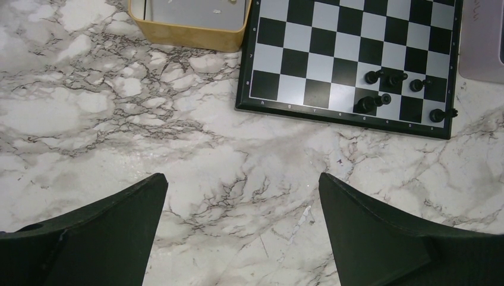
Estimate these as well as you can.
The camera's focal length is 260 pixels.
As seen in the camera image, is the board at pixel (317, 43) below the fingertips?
No.
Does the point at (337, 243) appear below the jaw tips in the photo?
Yes.
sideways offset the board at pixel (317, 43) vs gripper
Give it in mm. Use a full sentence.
The left-right offset of the board at pixel (317, 43) with respect to the end effector is 85 millimeters to the right.
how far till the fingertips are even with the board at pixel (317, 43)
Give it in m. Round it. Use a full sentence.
The forward distance from the fingertips along the gripper's pointing direction to the board at pixel (317, 43) is 0.21 meters.
